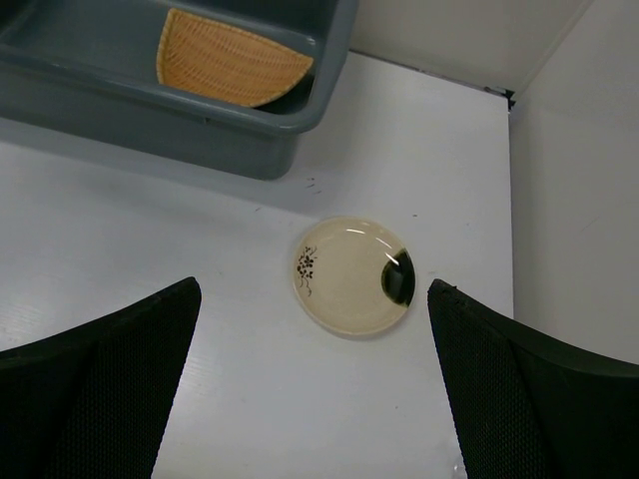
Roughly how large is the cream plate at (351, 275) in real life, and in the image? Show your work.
Real size: about 14.9 cm
Edges: (293, 276), (414, 276)
Apparent size = 414 - 293 = 121 px
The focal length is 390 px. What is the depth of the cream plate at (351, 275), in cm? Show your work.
Depth = focal length * real size / apparent size = 390 * 14.9 / 121 = 48.0 cm
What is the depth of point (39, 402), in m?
0.07
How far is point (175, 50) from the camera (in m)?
0.56
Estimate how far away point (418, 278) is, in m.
0.49
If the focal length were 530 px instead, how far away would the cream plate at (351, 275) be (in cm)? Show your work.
Depth = focal length * real size / apparent size = 530 * 14.9 / 121 = 65.3 cm
